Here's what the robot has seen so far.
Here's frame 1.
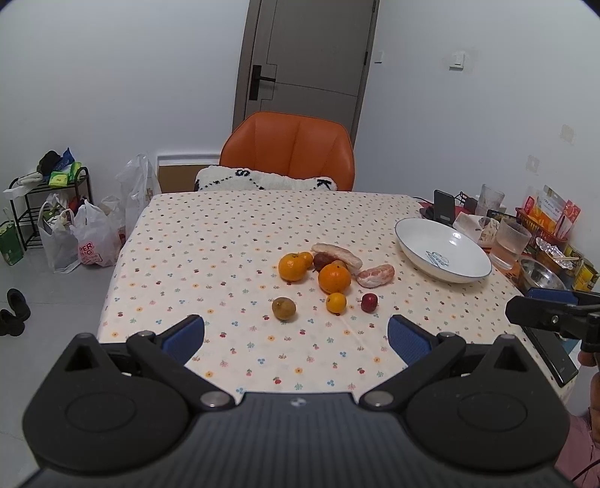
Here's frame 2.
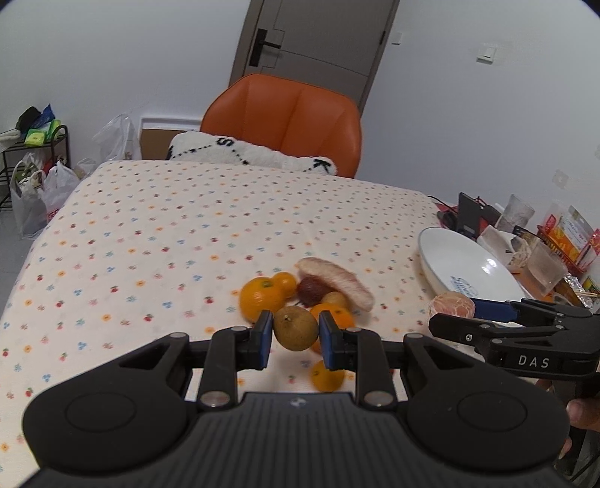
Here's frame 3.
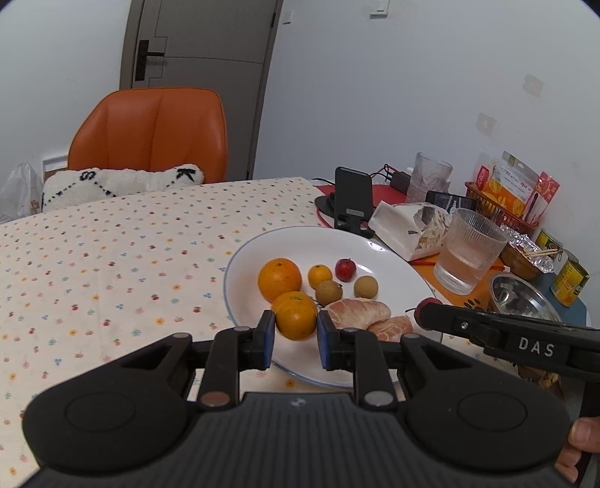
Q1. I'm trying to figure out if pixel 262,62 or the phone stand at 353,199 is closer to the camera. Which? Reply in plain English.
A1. It's the phone stand at 353,199.

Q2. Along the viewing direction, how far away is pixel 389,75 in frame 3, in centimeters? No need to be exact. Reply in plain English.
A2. It's roughly 83 cm from the lens.

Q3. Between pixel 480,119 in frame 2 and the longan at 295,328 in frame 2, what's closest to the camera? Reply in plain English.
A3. The longan at 295,328 in frame 2.

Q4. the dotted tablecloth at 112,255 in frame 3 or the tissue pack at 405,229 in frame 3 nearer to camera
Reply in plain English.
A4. It looks like the dotted tablecloth is nearer.

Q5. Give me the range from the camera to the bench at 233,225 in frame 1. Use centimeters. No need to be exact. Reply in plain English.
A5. 49 cm or so.

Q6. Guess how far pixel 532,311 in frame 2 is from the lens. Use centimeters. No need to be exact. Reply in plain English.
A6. 18 cm, roughly.

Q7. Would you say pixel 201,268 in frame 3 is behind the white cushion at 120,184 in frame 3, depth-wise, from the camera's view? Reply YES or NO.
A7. NO.

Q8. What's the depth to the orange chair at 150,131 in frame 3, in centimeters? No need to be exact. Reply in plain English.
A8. Around 63 cm.

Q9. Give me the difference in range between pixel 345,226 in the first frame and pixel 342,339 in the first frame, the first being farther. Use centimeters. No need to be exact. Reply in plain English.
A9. 24 cm farther.

